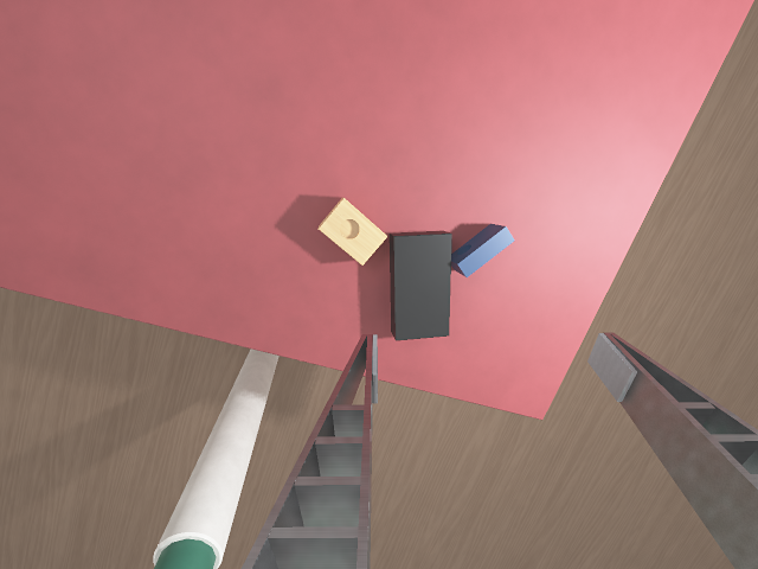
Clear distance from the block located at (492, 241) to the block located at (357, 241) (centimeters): 9 cm
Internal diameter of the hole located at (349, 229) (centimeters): 2 cm
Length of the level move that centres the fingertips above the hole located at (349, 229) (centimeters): 2 cm
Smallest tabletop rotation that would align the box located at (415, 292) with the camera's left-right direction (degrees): 88 deg
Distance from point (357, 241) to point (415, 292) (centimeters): 9 cm
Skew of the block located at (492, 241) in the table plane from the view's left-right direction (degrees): 37 deg
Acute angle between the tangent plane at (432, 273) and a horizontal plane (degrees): 0 deg
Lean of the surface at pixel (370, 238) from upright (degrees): 90 deg
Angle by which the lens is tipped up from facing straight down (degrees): 17 deg
